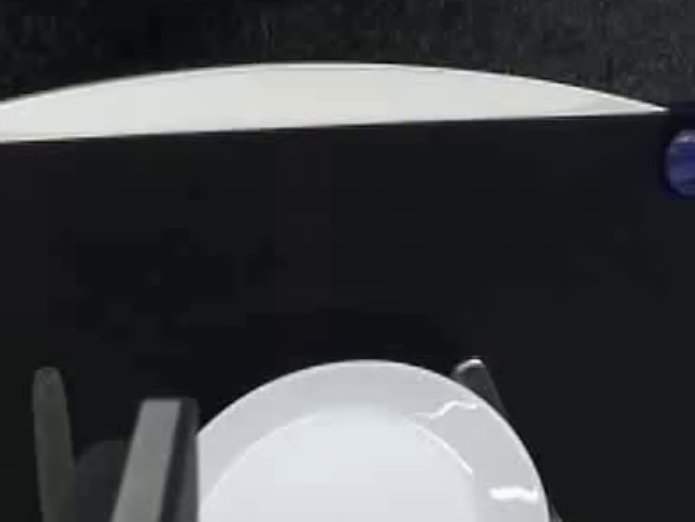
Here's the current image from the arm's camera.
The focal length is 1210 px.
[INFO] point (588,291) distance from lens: 55.4 cm
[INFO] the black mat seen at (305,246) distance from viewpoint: 51.2 cm
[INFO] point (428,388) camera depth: 52.8 cm
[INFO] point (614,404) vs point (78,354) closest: point (78,354)
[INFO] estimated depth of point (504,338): 54.6 cm
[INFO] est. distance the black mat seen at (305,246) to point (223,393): 7.2 cm
